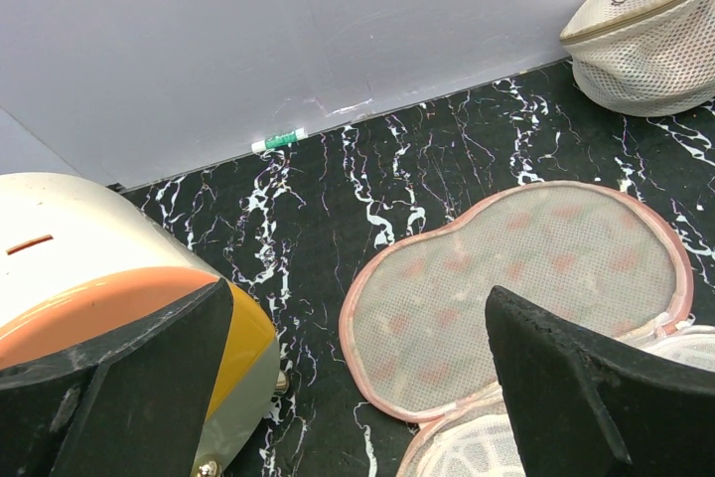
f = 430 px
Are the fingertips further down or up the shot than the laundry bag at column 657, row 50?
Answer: down
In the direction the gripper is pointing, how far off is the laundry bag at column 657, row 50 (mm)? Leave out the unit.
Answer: 332
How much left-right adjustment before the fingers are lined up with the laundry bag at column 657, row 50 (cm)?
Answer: 29.0 to the right
